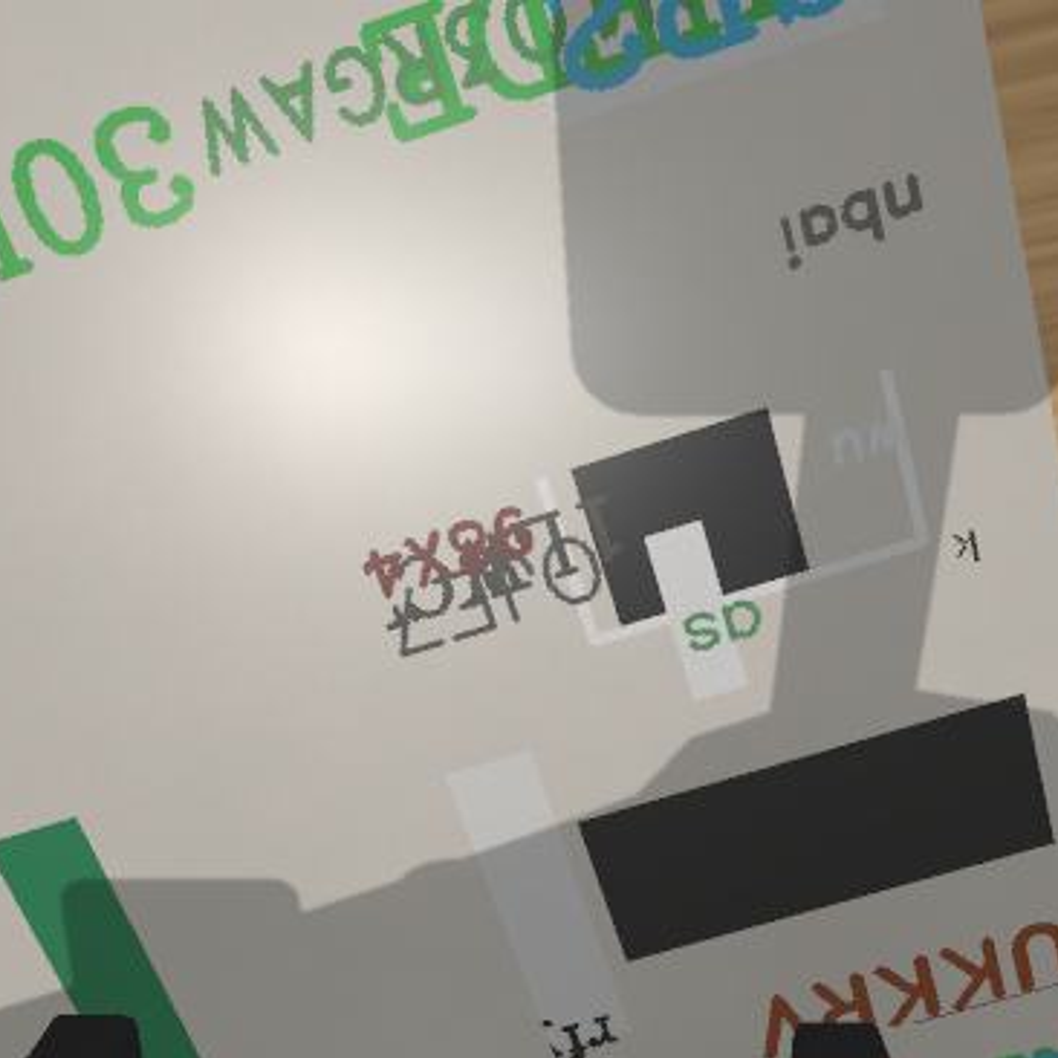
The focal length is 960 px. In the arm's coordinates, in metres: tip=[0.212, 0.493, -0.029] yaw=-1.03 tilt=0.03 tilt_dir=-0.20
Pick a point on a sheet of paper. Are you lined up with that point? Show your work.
Sheet of paper: pixel (455, 562)
Spot straight below the gripper: (475, 966)
Error right in the image ≈ -0.001 m
Error up in the image ≈ 0.049 m
Image right, in the arm's axes = (cos(yaw), sin(yaw)) = (cos(-1.03), sin(-1.03)) = (0.515, -0.857)
Image up, in the arm's axes = (-sin(yaw), cos(yaw)) = (0.857, 0.515)
Move = error right · image right + error up · image up = -0.001 · (0.515, -0.857) + 0.049 · (0.857, 0.515) = (0.041, 0.026) m
New position = tip + move = (0.212, 0.493) + (0.041, 0.026) = (0.253, 0.519) m
Length of the move = √(0.041² + 0.026²) = 0.049 m
Lined up (within 0.02 m)? 0.049 ≥ 0.02, so no
